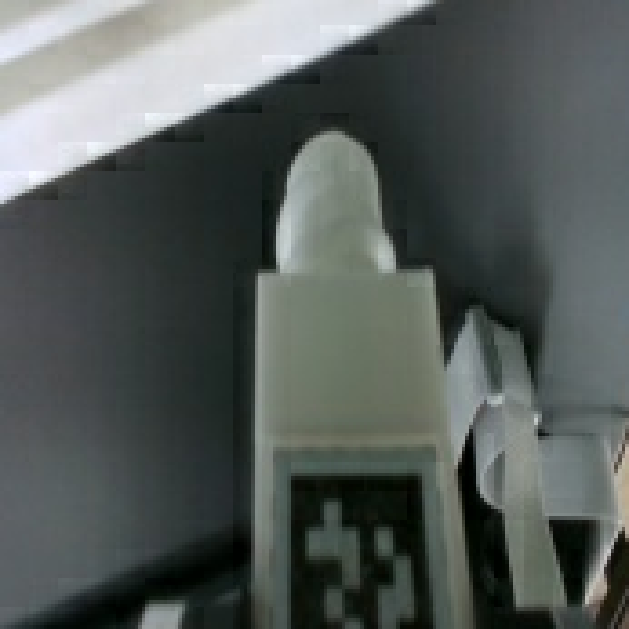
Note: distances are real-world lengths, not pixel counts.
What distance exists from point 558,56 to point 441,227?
72 millimetres

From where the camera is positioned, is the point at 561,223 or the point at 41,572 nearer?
the point at 561,223

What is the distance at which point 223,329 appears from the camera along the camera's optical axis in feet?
1.016

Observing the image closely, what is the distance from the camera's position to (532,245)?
32.3 cm

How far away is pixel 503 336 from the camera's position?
353 mm

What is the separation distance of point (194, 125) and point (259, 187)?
0.036m

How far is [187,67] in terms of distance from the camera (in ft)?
0.619

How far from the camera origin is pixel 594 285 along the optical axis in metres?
0.356

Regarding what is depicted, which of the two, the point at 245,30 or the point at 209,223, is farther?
the point at 209,223

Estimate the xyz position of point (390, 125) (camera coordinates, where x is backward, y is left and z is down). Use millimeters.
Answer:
(-259, -34, -48)

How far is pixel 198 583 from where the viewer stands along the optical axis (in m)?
0.467

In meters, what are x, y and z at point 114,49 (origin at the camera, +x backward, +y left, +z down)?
(-0.183, 0.063, -0.047)

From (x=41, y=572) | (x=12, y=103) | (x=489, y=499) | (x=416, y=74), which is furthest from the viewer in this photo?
(x=41, y=572)

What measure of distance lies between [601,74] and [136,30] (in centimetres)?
20.8

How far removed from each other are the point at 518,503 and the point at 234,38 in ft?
0.756

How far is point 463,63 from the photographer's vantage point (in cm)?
25.0

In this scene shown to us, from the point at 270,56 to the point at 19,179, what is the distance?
0.291ft

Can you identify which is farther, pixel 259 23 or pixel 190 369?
pixel 190 369

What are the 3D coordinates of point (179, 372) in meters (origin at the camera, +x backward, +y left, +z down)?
(-0.322, 0.075, 0.018)

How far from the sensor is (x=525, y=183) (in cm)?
29.6

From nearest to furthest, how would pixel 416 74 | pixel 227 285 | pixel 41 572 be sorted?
pixel 416 74 < pixel 227 285 < pixel 41 572

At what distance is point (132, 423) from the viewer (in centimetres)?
34.0

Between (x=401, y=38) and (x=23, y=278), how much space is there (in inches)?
7.05
